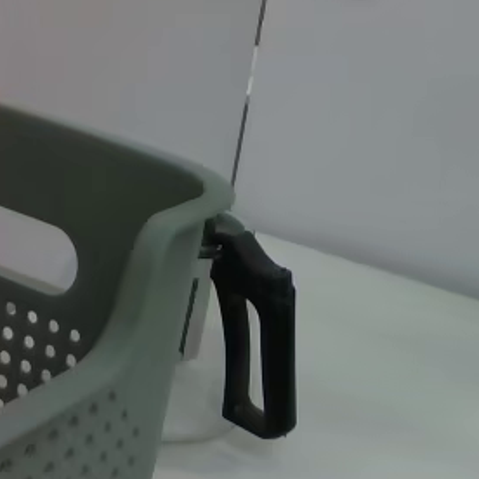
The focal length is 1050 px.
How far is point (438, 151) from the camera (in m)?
0.910
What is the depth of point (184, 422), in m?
0.591
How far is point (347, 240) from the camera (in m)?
0.964
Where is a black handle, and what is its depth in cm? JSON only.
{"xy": [247, 276], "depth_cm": 53.3}
